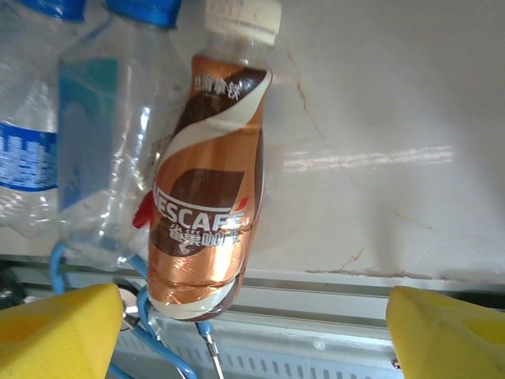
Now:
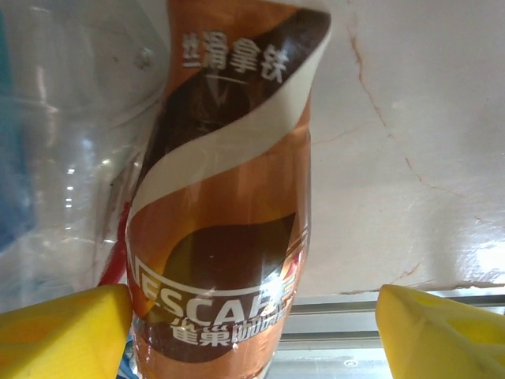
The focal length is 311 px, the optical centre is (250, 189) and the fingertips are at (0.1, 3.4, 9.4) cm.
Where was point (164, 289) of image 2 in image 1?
[169, 203]
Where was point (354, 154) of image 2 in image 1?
[305, 156]
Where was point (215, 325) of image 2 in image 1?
[193, 229]
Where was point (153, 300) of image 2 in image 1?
[162, 212]
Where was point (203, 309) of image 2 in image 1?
[187, 216]
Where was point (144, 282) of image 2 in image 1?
[159, 202]
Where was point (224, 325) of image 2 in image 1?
[198, 231]
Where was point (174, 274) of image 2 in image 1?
[175, 193]
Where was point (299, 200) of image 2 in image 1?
[247, 166]
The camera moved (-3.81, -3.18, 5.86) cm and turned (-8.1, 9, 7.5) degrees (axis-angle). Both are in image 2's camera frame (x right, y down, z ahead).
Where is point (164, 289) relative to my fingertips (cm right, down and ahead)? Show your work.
In image 1: (169, 203)
Lens distortion: small
Corrected for the turn = (169, 203) rotated by (8.1, -9, -7.5) degrees = (114, 173)
Shift in y = 173 - 289 = -116 px
Pixels from centre = 173 - 189 = -16 px
Depth = (focal length * move down - pixels from centre * move ahead) / shift = (311 * (-3.18) - (-16) * 5.86) / (-116) = (-988.98 - (-93.76)) / (-116) = -895.22 / (-116) = 7.7 cm
Right of the camera = (x - centre x) * depth / focal length = (164 - 250) * 7.7 / 311 = -2.1 cm
Down from the camera = (y - centre y) * depth / focal length = (289 - 189) * 7.7 / 311 = 2.5 cm
From the fingertips = (right, down, depth) - fingertips = (-2.1, 2.5, 7.7) - (0.1, 3.4, 9.4) = (-2.2, -0.9, -1.7) cm
Is that point where the fingertips would close? maybe
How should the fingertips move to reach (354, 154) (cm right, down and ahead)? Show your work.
In image 1: (305, 156)
Lens distortion: small
Corrected for the turn = (305, 156) rotated by (8.1, -9, -7.5) degrees = (249, 108)
Shift in x = 249 - 354 = -105 px
Pixels from centre = 249 - 250 = -1 px
Depth = (focal length * move right - pixels from centre * move ahead) / shift = (311 * (-3.81) - (-1) * 5.86) / (-105) = (-1184.91 - (-5.86)) / (-105) = -1179.05 / (-105) = 11.2 cm
Right of the camera = (x - centre x) * depth / focal length = (354 - 250) * 11.2 / 311 = 3.7 cm
Down from the camera = (y - centre y) * depth / focal length = (154 - 189) * 11.2 / 311 = -1.3 cm
From the fingertips = (right, down, depth) - fingertips = (3.7, -1.3, 11.2) - (0.1, 3.4, 9.4) = (3.6, -4.7, 1.8) cm
Is that point where the fingertips would close? no
